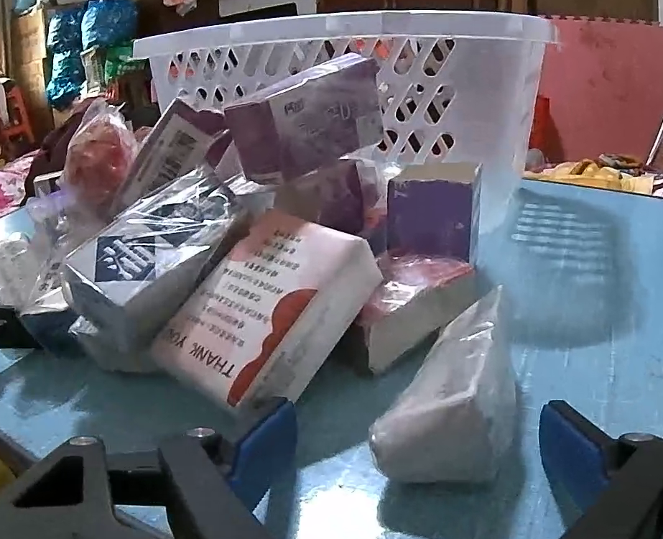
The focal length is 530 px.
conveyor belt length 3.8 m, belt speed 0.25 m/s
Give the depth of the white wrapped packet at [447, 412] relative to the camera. About 129 mm
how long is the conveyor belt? The conveyor belt is 3.8 m long.
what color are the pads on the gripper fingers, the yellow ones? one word Blue
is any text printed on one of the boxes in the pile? Yes, one of the boxes has printed text on it.
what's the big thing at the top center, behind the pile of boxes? It's a translucent white plastic basket with cutouts in its side.
